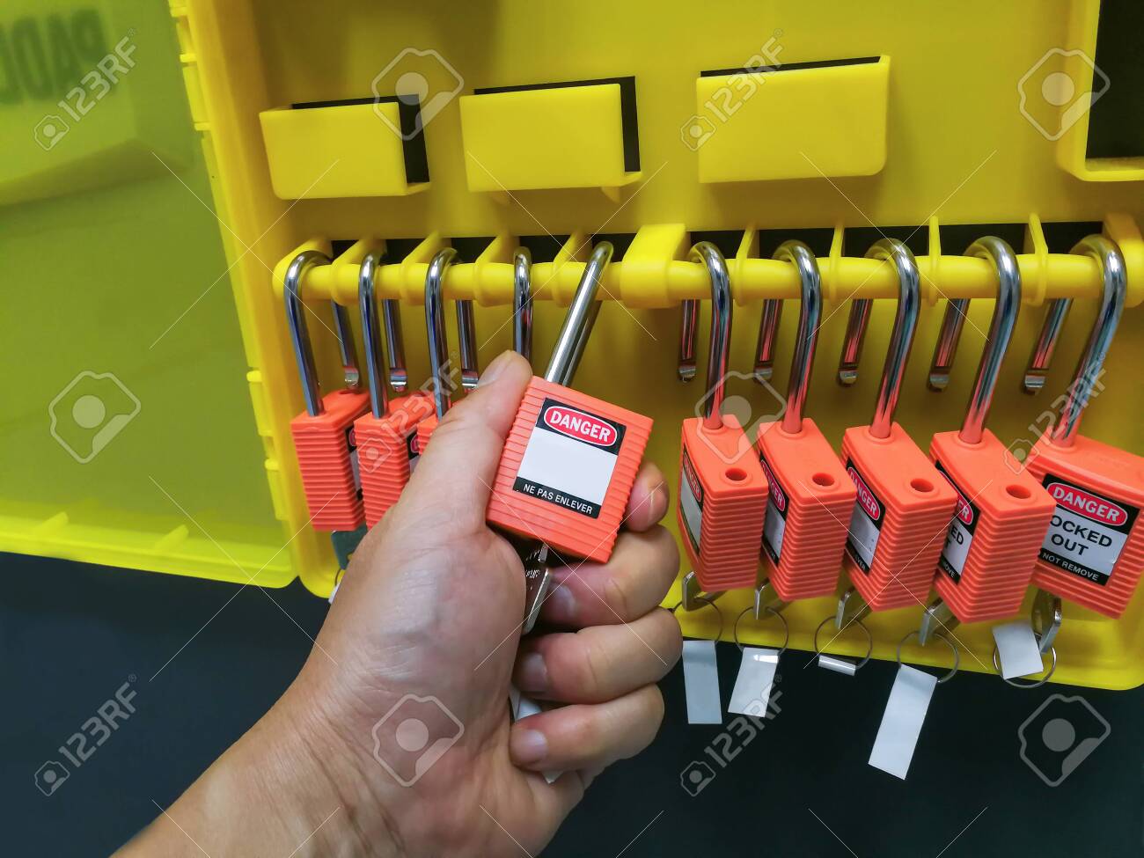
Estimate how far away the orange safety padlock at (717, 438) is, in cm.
29.9
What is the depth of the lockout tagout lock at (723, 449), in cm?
29.9
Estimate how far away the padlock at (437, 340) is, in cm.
33.4
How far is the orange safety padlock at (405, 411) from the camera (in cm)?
34.2
